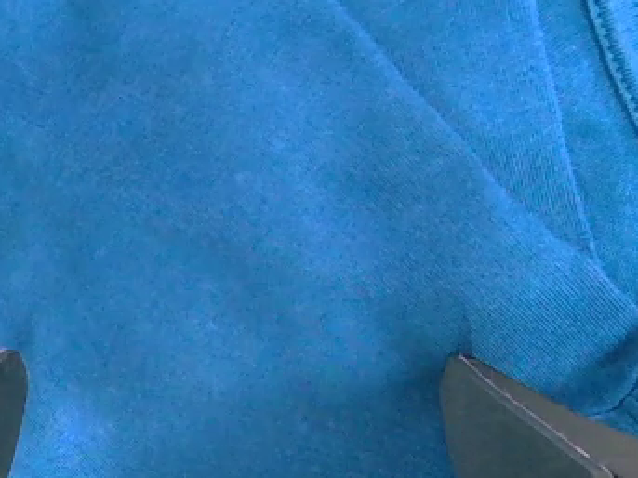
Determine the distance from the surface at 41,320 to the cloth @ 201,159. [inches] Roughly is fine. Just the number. 2
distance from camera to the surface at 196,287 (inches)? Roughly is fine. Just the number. 6
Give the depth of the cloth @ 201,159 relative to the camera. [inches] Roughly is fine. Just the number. 6
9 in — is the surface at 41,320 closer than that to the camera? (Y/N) Y
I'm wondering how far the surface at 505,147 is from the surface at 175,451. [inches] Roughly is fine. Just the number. 4
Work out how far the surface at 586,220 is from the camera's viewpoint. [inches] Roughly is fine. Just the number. 6
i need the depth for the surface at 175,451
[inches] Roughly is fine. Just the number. 6
